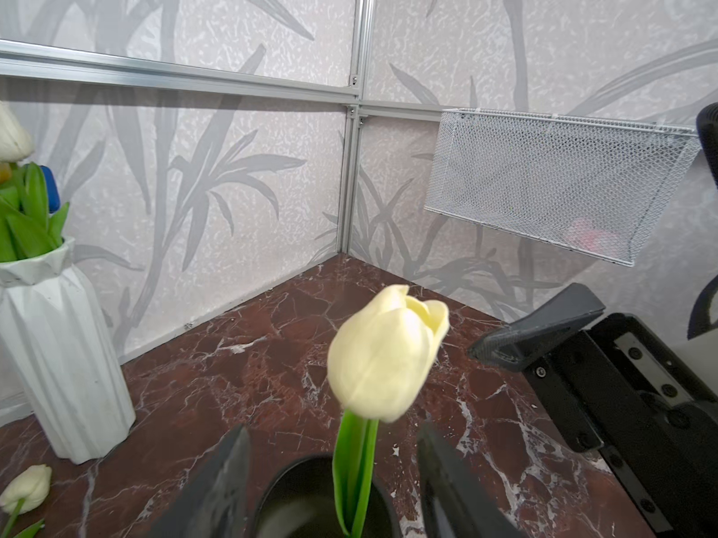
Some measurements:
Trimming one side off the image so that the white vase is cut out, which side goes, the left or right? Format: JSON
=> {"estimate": "left"}
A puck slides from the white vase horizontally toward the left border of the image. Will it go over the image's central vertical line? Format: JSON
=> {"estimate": "no"}
